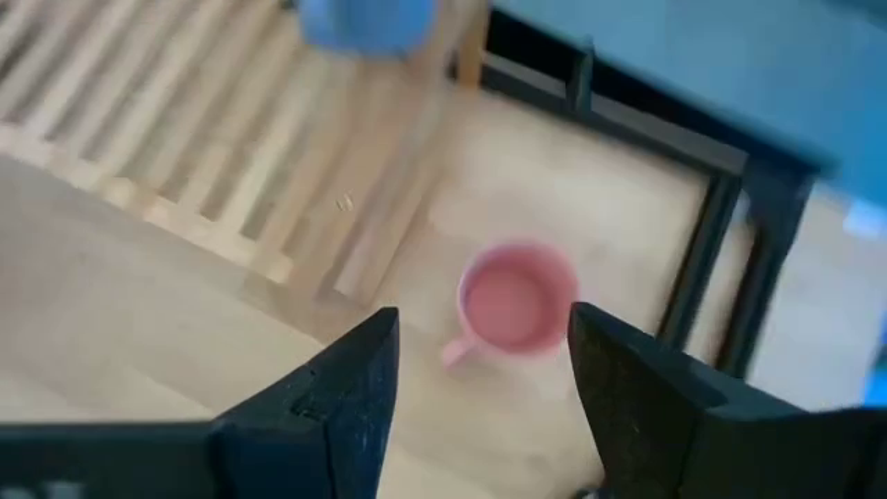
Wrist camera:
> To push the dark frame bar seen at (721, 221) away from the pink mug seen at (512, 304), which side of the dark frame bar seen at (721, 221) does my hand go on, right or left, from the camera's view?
left
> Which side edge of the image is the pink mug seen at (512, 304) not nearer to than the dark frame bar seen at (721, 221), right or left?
right
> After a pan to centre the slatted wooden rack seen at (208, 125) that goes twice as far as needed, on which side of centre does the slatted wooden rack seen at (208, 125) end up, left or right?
right
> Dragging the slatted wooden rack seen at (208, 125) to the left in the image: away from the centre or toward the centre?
away from the centre
